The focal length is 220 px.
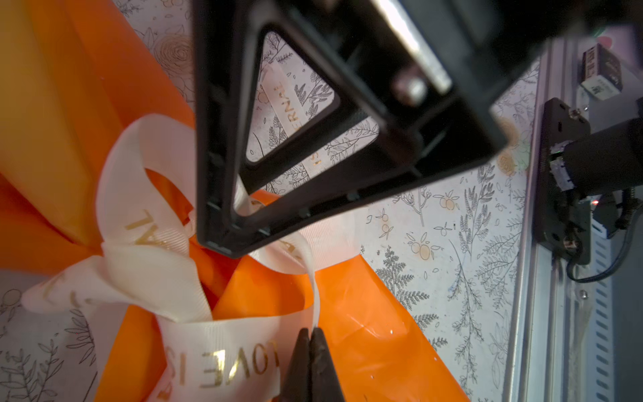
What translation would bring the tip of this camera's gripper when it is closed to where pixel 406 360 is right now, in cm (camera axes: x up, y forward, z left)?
(-2.2, 2.3, -5.0)

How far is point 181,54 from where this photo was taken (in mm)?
186

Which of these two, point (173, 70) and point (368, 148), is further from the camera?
point (173, 70)

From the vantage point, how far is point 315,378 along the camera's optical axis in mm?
67

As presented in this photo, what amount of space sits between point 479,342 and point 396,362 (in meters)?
0.144

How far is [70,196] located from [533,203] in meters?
0.394

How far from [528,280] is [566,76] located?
0.312m

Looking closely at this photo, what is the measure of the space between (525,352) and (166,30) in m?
0.421

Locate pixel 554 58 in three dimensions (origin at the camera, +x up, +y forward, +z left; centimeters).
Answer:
(21.3, 33.5, -36.1)

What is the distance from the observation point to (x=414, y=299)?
194 mm

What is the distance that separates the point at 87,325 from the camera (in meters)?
0.134

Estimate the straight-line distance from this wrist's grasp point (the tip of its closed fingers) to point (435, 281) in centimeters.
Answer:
15.7

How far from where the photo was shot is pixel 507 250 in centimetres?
23.4

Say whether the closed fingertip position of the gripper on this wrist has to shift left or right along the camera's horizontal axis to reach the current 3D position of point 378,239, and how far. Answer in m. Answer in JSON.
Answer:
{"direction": "right", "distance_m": 0.059}

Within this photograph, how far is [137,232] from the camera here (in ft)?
0.263

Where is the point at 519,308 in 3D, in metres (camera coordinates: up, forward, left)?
(-0.090, 0.222, -0.206)

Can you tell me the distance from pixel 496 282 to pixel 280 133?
248mm

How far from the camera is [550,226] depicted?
0.245 meters

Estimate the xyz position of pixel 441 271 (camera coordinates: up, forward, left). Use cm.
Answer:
(-5.2, 20.7, -12.0)

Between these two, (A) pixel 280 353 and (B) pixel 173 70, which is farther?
(B) pixel 173 70

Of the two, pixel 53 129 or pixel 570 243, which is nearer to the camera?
pixel 53 129

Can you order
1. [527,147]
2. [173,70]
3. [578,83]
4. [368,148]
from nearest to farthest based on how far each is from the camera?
[368,148] → [173,70] → [527,147] → [578,83]

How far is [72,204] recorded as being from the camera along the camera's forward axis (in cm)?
9.3

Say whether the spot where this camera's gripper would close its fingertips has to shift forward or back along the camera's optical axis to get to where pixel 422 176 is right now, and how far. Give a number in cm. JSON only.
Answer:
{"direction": "back", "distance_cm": 4.3}

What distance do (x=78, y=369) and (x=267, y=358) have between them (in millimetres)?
131

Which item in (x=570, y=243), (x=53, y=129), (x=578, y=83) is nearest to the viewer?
(x=53, y=129)

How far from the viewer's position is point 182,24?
0.630 ft
